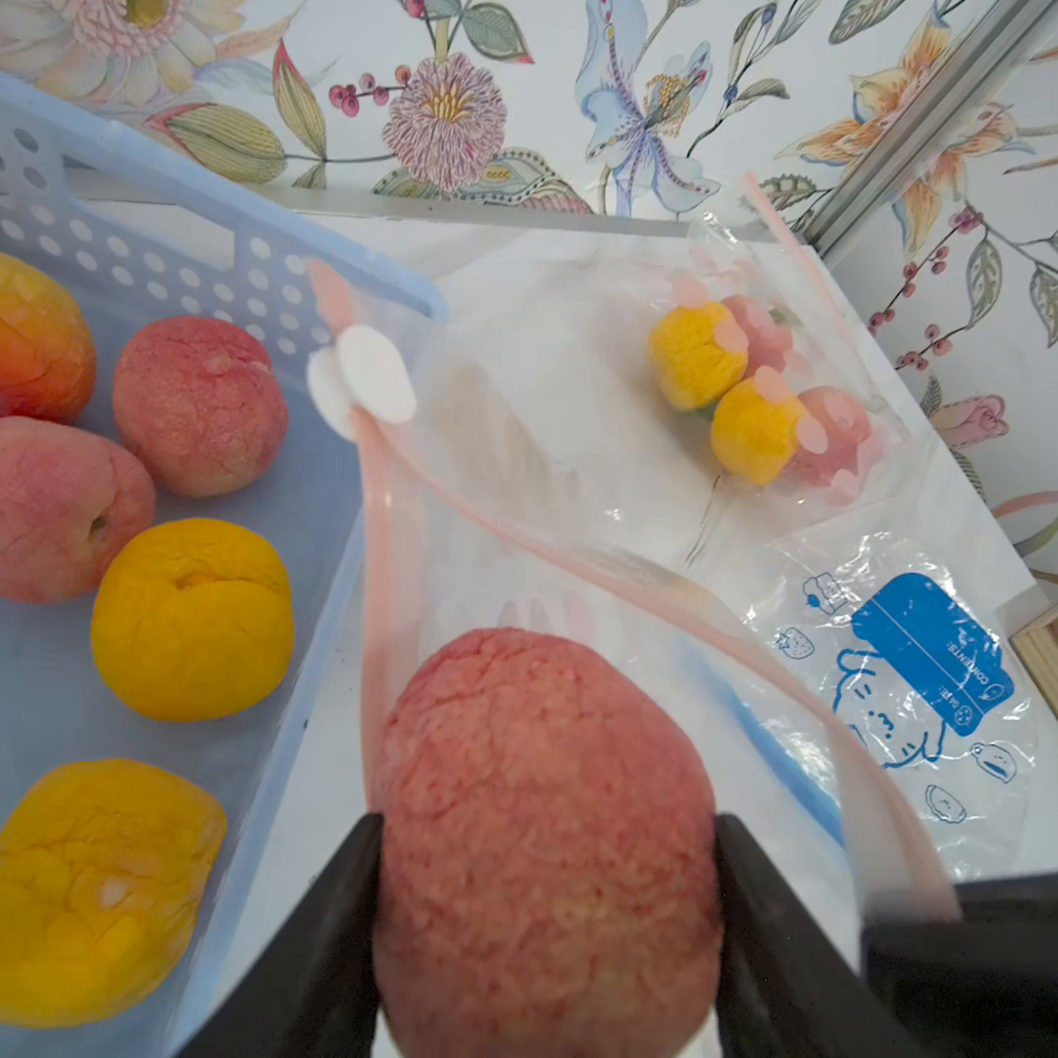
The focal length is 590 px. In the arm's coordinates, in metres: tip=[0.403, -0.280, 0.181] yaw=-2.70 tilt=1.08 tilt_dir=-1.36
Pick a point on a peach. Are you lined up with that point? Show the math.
Peach: at (537, 716)
Spot straight below the gripper: (550, 851)
Offset right in the image ≈ -0.012 m
Offset up in the image ≈ 0.014 m
Image right, in the arm's axes = (cos(yaw), sin(yaw)) = (cos(-2.70), sin(-2.70)) = (-0.904, -0.427)
Image up, in the arm's axes = (-sin(yaw), cos(yaw)) = (0.427, -0.904)
Move = offset right × image right + offset up × image up = -0.012 × (-0.904, -0.427) + 0.014 × (0.427, -0.904) = (0.017, -0.008) m
Goal = tip + move = (0.403, -0.280) + (0.017, -0.008) = (0.420, -0.288) m
Distance to move = √(0.017² + (-0.008)²) = 0.019 m
Lined up (within 0.02 m)? 0.019 < 0.02, so yes
